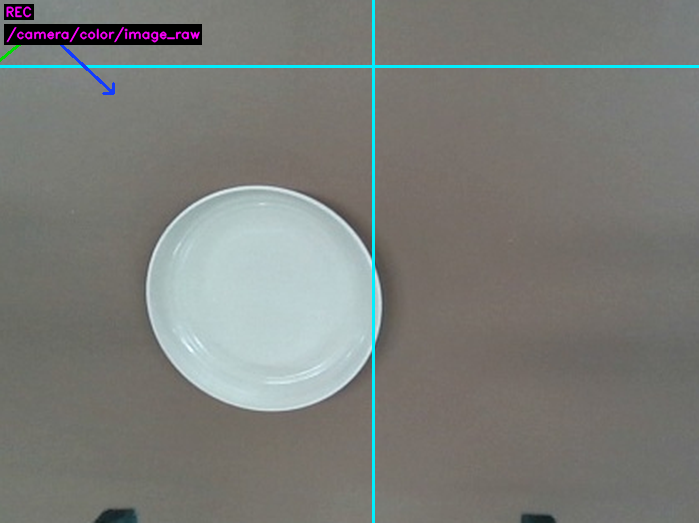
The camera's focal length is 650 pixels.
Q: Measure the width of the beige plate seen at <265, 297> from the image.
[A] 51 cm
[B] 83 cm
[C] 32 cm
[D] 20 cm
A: D
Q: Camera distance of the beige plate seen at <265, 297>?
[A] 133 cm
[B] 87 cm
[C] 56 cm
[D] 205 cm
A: C
